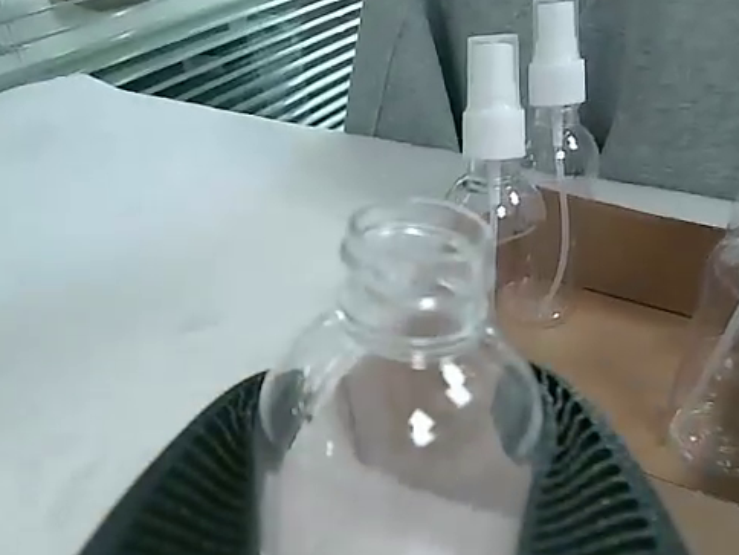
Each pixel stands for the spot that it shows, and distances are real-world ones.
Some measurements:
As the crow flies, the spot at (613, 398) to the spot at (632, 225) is 9.3 cm.
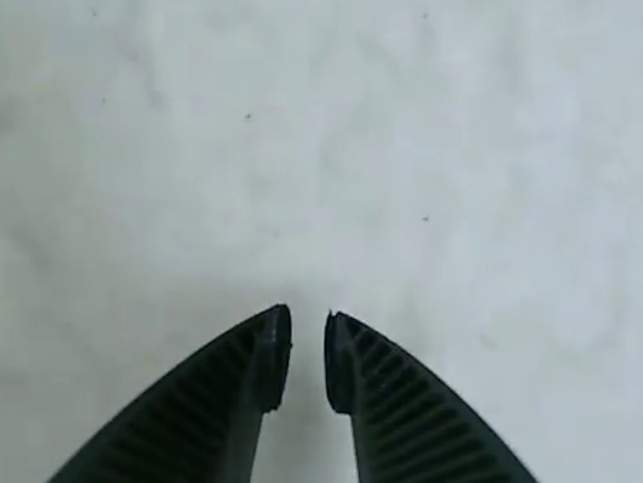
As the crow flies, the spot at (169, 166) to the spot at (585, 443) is 10.7 cm.
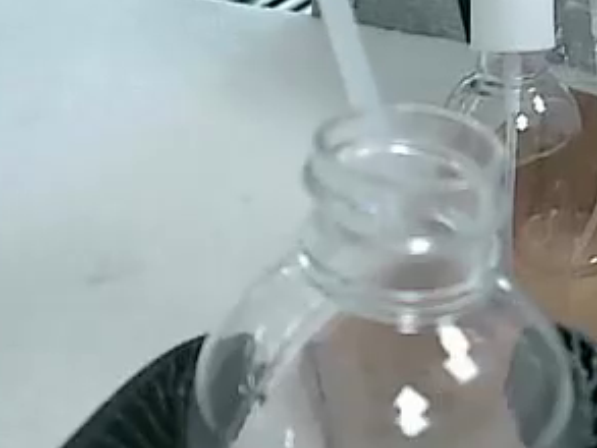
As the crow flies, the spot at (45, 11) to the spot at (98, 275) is 32.5 cm.
